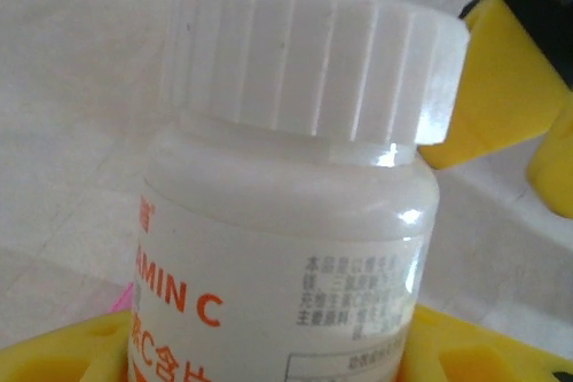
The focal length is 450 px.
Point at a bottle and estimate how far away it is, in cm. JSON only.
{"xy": [291, 225], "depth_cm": 5.5}
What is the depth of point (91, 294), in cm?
26.1
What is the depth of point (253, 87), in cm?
5.6
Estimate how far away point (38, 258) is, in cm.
26.0
